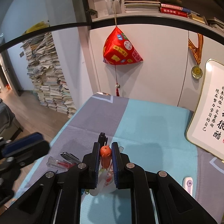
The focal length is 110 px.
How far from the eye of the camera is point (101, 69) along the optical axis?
61.4cm

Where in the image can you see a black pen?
(102, 137)

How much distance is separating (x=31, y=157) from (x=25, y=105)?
2.279 metres

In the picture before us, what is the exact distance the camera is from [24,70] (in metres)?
1.617

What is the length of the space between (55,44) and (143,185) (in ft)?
2.608

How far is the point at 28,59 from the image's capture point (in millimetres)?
867

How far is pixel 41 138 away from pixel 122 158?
92 millimetres

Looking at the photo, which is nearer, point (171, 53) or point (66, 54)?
point (171, 53)

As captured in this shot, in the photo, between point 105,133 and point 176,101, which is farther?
point 176,101

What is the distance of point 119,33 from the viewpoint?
15.14 inches

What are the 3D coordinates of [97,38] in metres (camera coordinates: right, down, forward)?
(-0.074, -0.410, 0.482)

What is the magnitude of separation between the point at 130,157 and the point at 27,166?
3.472 ft

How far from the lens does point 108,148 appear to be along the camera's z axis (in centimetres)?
10.8

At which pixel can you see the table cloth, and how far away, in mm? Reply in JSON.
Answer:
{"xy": [149, 124], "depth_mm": 312}

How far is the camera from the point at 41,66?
87.0 centimetres

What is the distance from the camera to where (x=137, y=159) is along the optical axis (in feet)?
0.764

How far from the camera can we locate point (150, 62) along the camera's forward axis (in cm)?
46.8

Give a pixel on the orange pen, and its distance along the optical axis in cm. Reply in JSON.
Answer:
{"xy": [105, 155], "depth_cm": 10.5}

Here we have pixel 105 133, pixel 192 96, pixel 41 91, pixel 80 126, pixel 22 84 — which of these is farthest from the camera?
pixel 22 84

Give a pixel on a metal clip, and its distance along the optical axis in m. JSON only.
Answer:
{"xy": [69, 156], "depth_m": 0.131}

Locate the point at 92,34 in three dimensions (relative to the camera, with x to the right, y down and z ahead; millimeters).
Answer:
(-99, -435, 473)
